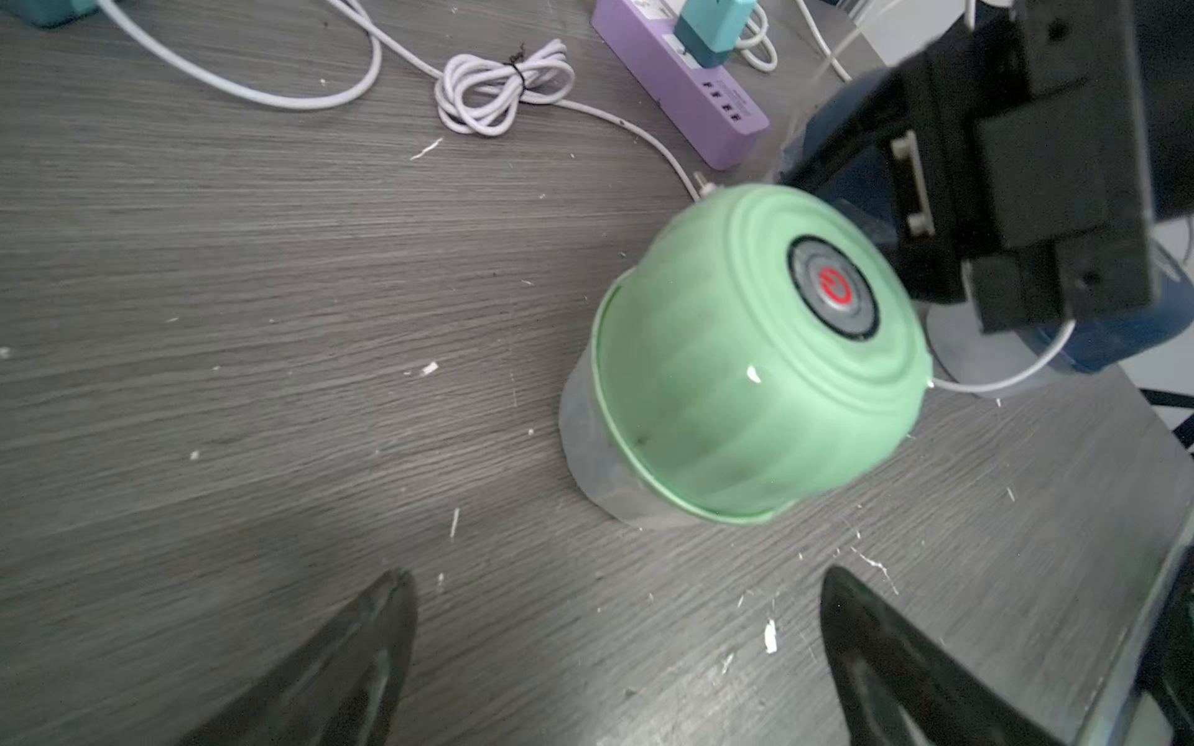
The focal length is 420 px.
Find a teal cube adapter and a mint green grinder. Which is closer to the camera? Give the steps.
Teal cube adapter: pixel (711, 24), depth ≈ 28.4 cm
Mint green grinder: pixel (748, 382), depth ≈ 9.0 cm
Depths: 9.0 < 28.4
Closer: mint green grinder
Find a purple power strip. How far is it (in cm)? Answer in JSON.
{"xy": [706, 104], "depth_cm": 28.7}
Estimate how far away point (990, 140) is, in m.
0.088
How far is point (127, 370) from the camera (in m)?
0.130
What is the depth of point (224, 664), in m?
0.112
